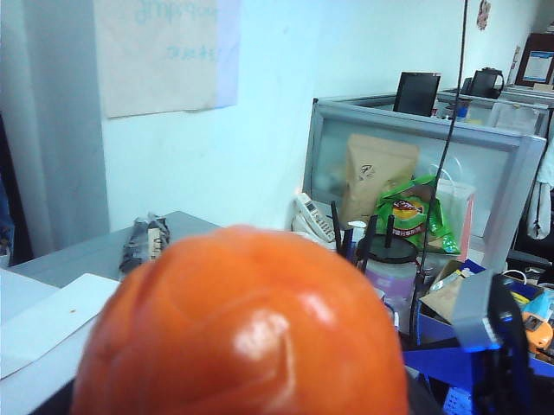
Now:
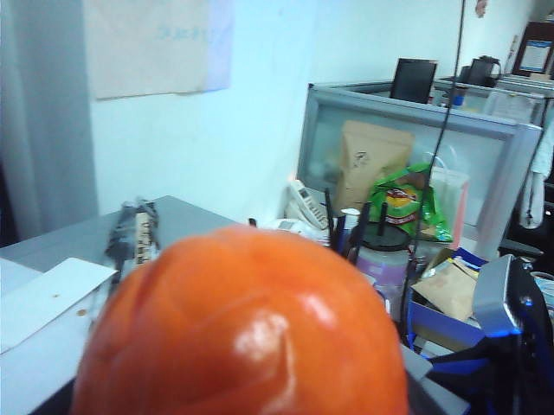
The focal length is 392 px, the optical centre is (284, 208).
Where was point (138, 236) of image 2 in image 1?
[150, 251]
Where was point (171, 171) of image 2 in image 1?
[180, 187]
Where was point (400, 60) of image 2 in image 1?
[403, 73]
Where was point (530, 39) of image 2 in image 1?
[532, 50]
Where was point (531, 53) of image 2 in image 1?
[534, 63]
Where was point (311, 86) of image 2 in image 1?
[315, 100]
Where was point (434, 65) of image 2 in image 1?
[438, 77]
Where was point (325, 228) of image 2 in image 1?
[332, 241]
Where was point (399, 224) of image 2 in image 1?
[406, 236]
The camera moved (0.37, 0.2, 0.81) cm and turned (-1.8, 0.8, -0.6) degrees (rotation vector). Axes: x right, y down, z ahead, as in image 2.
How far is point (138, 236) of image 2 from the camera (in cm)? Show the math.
Same point in image 1: (150, 251)
Lens distortion: small
Corrected for the turn = (150, 251) rotated by (1.8, -0.8, 0.6) degrees = (144, 237)
Parallax in x = 144 - 138 = 6 px, too small to triangulate
Depth ~ 41.8 cm
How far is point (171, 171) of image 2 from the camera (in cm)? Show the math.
Same point in image 1: (180, 187)
Lens distortion: small
Corrected for the turn = (180, 187) rotated by (1.8, -0.8, 0.6) degrees = (174, 173)
Parallax in x = 174 - 171 = 3 px, too small to triangulate
Depth ~ 71.0 cm
